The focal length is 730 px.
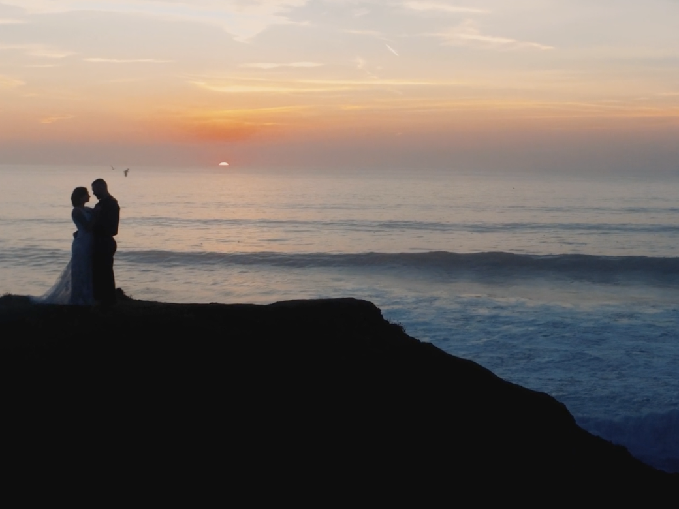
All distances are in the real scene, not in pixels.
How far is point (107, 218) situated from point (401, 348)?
4.37 meters

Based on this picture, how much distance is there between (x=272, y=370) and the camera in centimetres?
732

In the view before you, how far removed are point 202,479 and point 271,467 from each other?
0.59 meters

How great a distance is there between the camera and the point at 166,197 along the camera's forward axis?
235 ft

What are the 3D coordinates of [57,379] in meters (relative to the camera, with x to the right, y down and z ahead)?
(-2.62, 1.16, 6.77)

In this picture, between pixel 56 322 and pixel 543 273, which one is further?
pixel 543 273

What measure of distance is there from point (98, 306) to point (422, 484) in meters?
4.98

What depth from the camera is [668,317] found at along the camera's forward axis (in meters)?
19.5

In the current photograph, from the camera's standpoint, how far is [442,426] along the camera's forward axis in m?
6.96

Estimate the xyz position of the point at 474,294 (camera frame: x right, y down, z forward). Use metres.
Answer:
(4.33, 1.28, 23.16)

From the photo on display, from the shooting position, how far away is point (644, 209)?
53.6 meters

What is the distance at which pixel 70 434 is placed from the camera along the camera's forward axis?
20.2ft

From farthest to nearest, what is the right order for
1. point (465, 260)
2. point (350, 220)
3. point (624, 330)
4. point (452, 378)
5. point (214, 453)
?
point (350, 220), point (465, 260), point (624, 330), point (452, 378), point (214, 453)

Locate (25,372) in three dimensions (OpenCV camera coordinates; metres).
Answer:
(-2.96, 1.11, 6.86)

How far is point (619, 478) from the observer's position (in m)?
7.22

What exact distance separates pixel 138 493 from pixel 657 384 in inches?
413

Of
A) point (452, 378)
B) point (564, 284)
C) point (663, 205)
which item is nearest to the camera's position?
point (452, 378)

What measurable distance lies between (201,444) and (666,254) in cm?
2967

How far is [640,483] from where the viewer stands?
724 centimetres

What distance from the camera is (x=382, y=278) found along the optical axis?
2683 cm

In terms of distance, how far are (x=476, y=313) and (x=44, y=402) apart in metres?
14.7

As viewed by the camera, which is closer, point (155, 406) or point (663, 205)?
point (155, 406)

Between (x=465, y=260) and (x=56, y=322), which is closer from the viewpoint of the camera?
(x=56, y=322)
